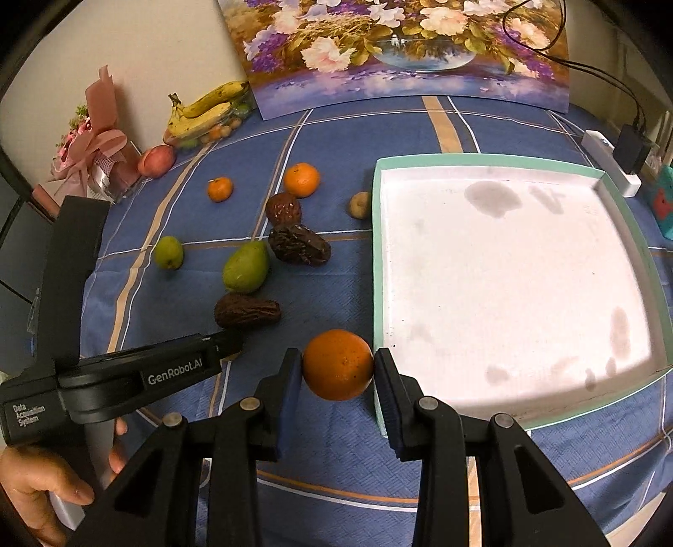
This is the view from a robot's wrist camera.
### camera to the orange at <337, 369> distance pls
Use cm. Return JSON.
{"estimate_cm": 10.6}

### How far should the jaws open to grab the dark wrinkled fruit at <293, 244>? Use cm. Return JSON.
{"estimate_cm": 3.2}

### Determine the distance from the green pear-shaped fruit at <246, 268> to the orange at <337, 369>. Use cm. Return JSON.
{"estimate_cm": 13.2}

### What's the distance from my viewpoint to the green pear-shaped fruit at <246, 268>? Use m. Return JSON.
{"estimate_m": 0.203}

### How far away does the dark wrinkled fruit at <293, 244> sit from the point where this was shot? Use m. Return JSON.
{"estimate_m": 0.205}

